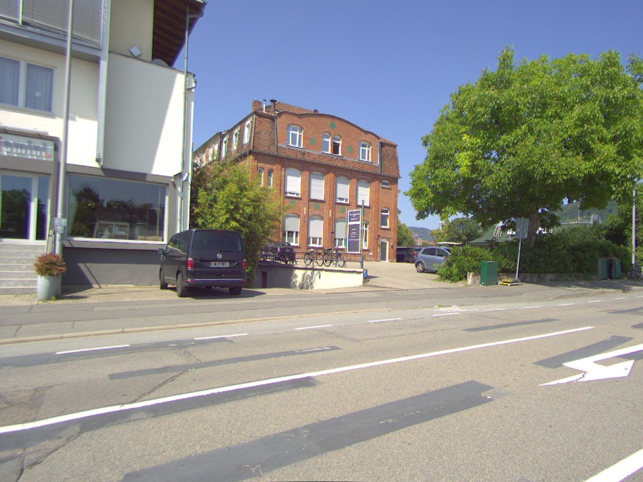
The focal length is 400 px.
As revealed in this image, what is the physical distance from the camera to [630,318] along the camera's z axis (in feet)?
32.9

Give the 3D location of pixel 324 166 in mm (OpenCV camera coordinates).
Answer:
(302, -6820, 37969)

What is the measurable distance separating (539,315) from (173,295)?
1033 cm

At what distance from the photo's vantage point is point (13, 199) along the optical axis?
1849 centimetres

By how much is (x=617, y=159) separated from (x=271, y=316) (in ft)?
52.7

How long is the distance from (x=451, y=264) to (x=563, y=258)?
800 cm

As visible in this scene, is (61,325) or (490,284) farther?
(490,284)

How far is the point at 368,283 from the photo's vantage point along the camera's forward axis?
18082mm

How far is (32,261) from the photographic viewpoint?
33.5ft

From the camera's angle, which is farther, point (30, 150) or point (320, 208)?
point (320, 208)

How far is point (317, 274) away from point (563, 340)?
13862mm

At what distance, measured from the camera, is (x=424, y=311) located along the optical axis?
11381 mm

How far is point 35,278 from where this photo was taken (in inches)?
394

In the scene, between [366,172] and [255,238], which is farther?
[366,172]

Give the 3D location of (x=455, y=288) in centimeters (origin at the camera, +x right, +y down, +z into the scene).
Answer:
(579, 197, 1715)

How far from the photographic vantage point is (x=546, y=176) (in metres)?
16.6

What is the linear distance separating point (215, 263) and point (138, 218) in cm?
1235

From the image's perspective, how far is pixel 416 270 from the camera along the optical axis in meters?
24.4

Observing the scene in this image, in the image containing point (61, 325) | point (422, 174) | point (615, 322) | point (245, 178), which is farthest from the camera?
point (422, 174)

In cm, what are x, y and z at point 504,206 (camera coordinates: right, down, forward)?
(1081, -197, 2346)

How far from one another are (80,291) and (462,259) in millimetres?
15704

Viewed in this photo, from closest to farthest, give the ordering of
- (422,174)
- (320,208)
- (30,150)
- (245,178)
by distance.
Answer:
(30,150) < (245,178) < (422,174) < (320,208)

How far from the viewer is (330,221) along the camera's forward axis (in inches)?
1506
